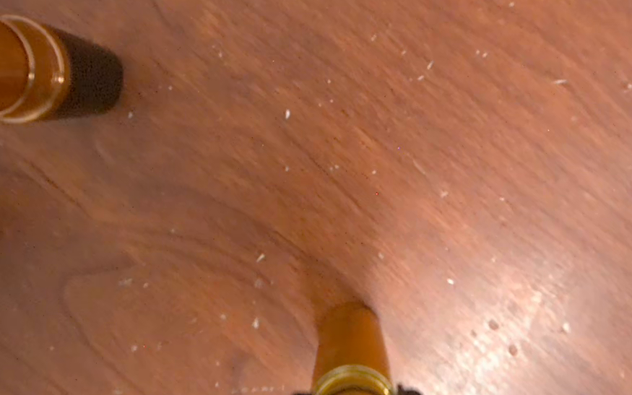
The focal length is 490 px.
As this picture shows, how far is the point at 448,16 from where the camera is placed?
12.9 cm

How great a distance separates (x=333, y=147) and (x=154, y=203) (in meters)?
0.051

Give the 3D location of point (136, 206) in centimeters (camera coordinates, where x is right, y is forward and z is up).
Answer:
(-4.9, 14.1, -0.1)

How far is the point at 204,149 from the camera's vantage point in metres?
0.137

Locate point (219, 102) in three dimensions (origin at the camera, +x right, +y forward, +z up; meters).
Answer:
(-0.026, 0.135, 0.025)

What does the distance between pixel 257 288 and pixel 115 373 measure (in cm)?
4.5

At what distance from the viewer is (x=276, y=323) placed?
0.145 m

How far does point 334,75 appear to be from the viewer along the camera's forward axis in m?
0.133

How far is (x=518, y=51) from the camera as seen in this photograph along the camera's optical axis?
130mm

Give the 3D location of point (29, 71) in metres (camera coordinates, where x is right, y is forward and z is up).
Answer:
(-0.055, 0.098, 0.024)

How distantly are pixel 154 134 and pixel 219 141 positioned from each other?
0.69 inches

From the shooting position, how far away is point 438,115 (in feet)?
0.438

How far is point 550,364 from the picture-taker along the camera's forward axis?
145mm

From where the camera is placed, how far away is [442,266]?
14.1 centimetres

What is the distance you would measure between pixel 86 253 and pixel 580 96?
0.145 meters

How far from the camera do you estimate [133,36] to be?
0.133 metres
